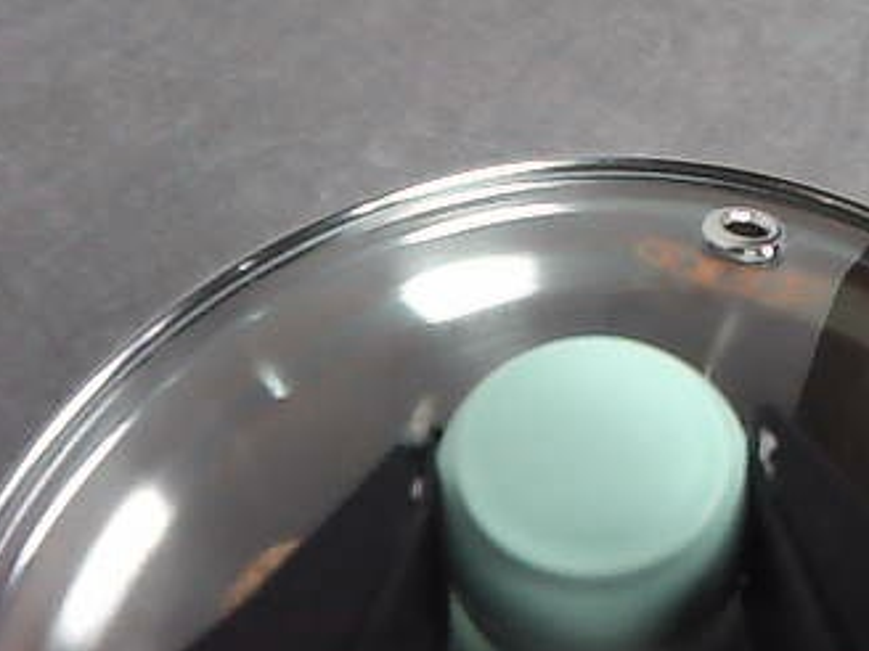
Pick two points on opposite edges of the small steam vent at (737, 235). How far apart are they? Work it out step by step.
Physical span ≈ 1.2 cm
Opposite edges: (703, 235), (782, 235)
Span in the image = 782 - 703 = 79 px
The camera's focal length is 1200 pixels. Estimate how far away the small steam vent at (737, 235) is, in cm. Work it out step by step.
Depth = focal length · physical span / span in the image = 1200 · 1.2 / 79 = 18.2 cm
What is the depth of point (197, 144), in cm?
40.9
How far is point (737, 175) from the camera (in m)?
0.192
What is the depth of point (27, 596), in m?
0.153
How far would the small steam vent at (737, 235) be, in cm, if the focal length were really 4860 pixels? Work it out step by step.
Depth = focal length · physical span / span in the image = 4860 · 1.2 / 79 = 73.8 cm
